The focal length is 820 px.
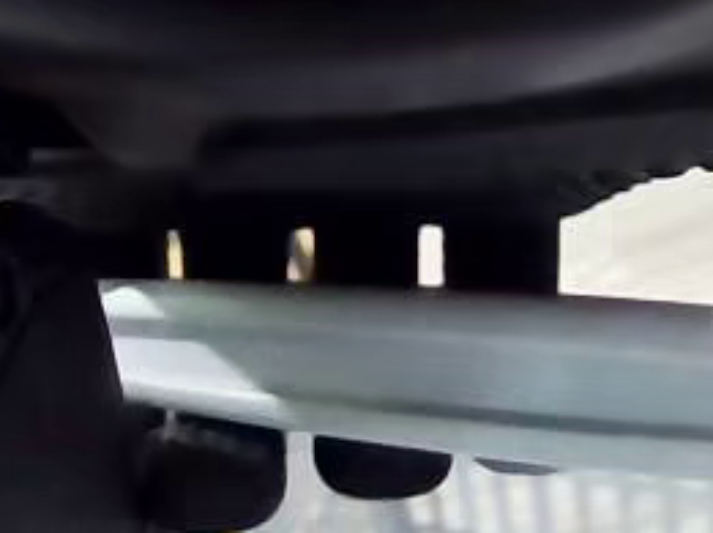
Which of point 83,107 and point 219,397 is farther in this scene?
point 219,397

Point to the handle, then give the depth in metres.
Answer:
[564, 381], 0.091 metres

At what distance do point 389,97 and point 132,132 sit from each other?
19 millimetres

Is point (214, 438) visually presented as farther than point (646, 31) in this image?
Yes

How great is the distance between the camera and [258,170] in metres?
0.072

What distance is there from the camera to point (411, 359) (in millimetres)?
92

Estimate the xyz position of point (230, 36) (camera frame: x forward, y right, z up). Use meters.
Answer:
(0.052, -0.008, 0.014)

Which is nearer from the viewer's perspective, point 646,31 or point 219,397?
point 646,31

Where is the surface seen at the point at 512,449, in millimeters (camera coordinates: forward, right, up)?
(94, 17, -20)

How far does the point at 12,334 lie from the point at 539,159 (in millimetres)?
47

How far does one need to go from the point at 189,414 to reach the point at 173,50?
0.055m

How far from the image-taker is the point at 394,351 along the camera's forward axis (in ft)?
0.304

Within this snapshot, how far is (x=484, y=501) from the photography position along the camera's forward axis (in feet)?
1.046

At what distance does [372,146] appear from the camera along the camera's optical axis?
0.068m

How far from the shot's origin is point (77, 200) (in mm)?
84

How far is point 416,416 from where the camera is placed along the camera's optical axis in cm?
9.3

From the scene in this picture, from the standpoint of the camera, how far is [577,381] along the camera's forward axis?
0.090 m
